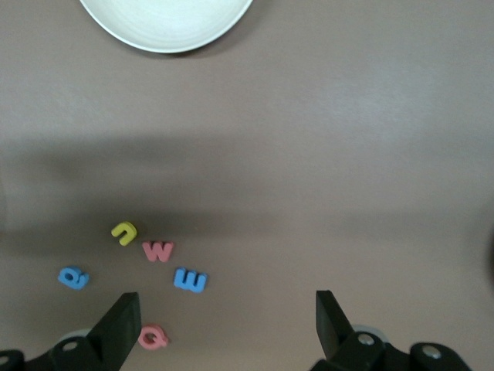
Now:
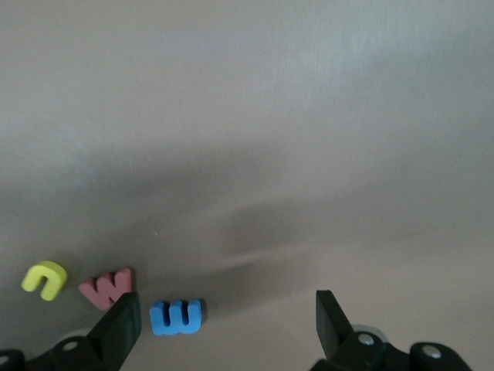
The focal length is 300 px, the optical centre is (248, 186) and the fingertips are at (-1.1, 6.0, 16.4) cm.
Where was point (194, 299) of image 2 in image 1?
[204, 273]
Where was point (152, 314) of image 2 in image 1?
[177, 273]
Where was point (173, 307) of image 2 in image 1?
[190, 273]
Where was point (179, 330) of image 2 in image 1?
[190, 288]
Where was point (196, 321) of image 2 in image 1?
[201, 286]
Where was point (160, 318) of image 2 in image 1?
[181, 277]
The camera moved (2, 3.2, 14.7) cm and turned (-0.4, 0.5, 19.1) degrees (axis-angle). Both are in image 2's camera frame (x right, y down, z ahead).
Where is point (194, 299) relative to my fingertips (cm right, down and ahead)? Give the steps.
In image 1: (204, 273)
Lens distortion: small
With the camera's turn undone = (204, 273) rotated by (0.4, -0.5, -19.1) degrees = (232, 281)
Shift in x = 232 - 194 = 38 px
Pixels from centre = 232 - 248 = -16 px
Depth = (focal length * move right - pixels from centre * move ahead) / shift = (300 * 2 - (-16) * 14.7) / 38 = (600 - (-235.2)) / 38 = 835.2 / 38 = 22.0 cm
Right of the camera = (x - centre x) * depth / focal length = (194 - 248) * 22.0 / 300 = -4.0 cm
Down from the camera = (y - centre y) * depth / focal length = (299 - 186) * 22.0 / 300 = 8.3 cm
Offset = (right, down, depth) - fingertips = (-4.0, 8.3, 22.0) - (-1.1, 6.0, 16.4) = (-2.9, 2.3, 5.6) cm
Between the fingers? no
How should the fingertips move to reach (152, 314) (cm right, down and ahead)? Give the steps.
In image 1: (177, 273)
Lens distortion: small
With the camera's turn undone = (177, 273) rotated by (0.4, -0.5, -19.1) degrees = (206, 290)
Shift in x = 206 - 152 = 54 px
Pixels from centre = 206 - 248 = -42 px
Depth = (focal length * move right - pixels from centre * move ahead) / shift = (300 * 2 - (-42) * 14.7) / 54 = (600 - (-617.4)) / 54 = 1217.4 / 54 = 22.5 cm
Right of the camera = (x - centre x) * depth / focal length = (152 - 248) * 22.5 / 300 = -7.2 cm
Down from the camera = (y - centre y) * depth / focal length = (314 - 186) * 22.5 / 300 = 9.6 cm
Offset = (right, down, depth) - fingertips = (-7.2, 9.6, 22.5) - (-1.1, 6.0, 16.4) = (-6.1, 3.6, 6.1) cm
Between the fingers? no
